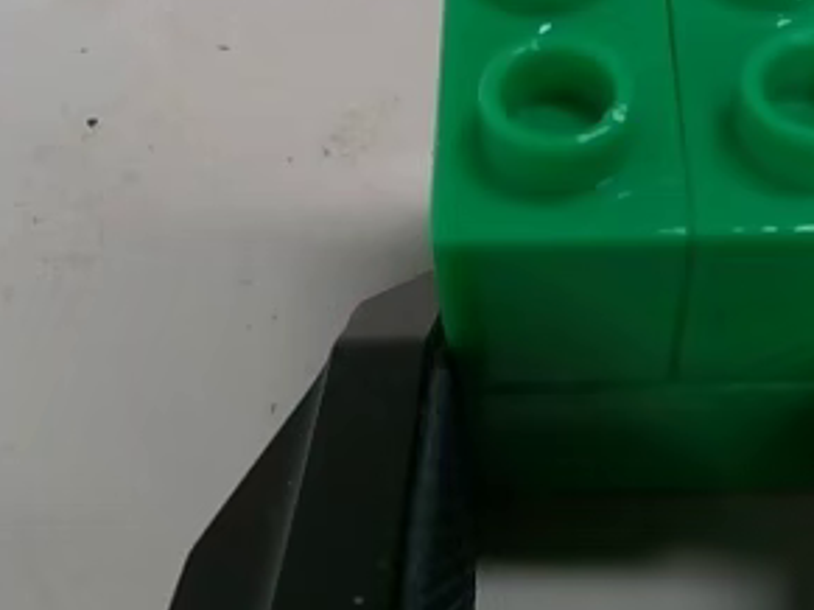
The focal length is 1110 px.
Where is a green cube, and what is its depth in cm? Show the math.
Position in the image: (560, 186)
Edges: (437, 128), (678, 128)
Size in pixels = 678 - 437 = 241 px
Physical size ≈ 1.7 cm
Distance from the camera = focal length × physical size / size in pixels = 1110 × 1.7 / 241 = 7.8 cm
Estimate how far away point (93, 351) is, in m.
0.11
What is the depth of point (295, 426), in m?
0.08
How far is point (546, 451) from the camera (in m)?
0.09
